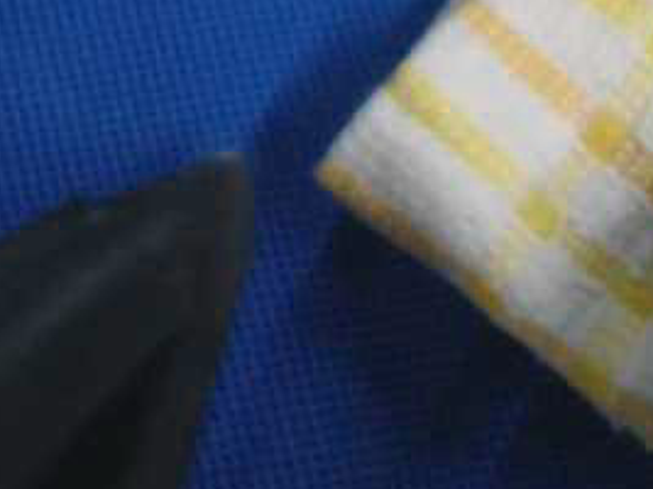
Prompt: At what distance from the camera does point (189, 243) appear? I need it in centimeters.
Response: I'd estimate 14.6cm.

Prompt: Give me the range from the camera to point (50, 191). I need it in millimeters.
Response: I'd estimate 169mm.

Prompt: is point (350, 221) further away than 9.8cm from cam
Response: Yes.

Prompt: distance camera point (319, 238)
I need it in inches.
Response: About 6.5in.

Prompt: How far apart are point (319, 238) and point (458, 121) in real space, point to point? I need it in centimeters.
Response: roughly 2.1cm

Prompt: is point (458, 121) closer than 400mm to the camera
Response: Yes.

